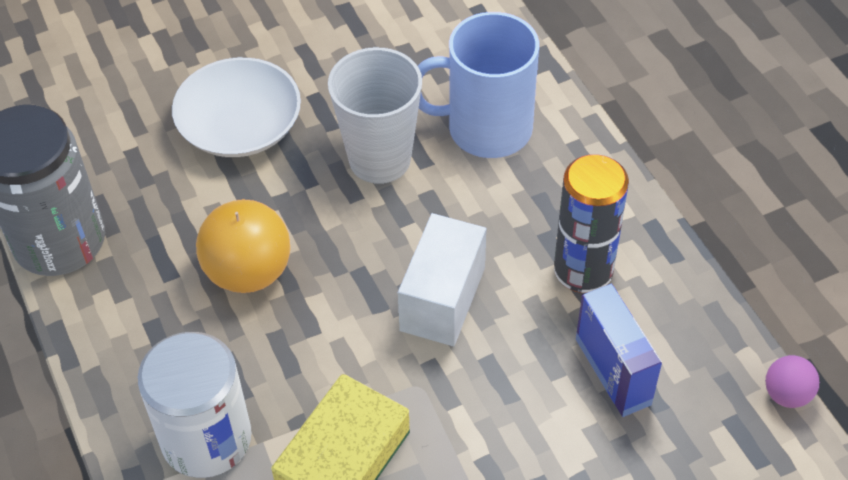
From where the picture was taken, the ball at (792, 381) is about one hundred ten centimetres away.
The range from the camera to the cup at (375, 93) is one hundred twenty-seven centimetres.
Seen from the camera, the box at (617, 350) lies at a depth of one hundred nine centimetres.
